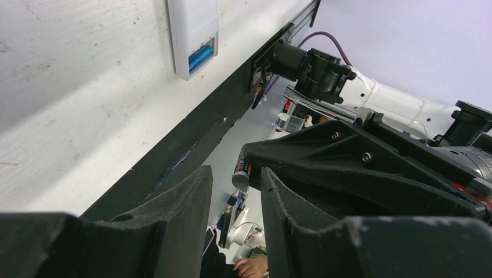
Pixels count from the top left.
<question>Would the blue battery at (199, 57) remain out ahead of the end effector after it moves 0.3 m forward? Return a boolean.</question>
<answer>false</answer>
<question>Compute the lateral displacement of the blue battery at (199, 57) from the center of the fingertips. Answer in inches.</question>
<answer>left: 1.6 in</answer>
